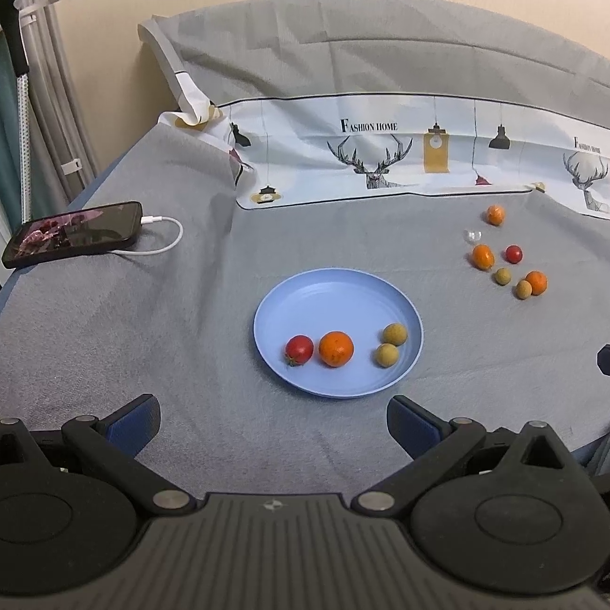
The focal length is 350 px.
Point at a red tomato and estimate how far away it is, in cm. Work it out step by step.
Location: (299, 350)
Opposite edges: (287, 361), (310, 339)
Span in pixels = sqrt((310 - 287)^2 + (361 - 339)^2) = 32 px
True span: about 3.6 cm
Distance from the camera = focal length * true span / span in pixels = 350 * 3.6 / 32 = 39.4 cm
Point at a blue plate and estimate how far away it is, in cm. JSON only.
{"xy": [324, 291], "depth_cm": 46.8}
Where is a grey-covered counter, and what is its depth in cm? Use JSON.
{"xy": [192, 319], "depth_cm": 39.4}
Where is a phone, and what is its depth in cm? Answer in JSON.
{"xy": [75, 233], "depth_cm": 32.1}
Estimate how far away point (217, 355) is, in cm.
39.9
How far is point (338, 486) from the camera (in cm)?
30.4
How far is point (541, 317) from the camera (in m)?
0.410
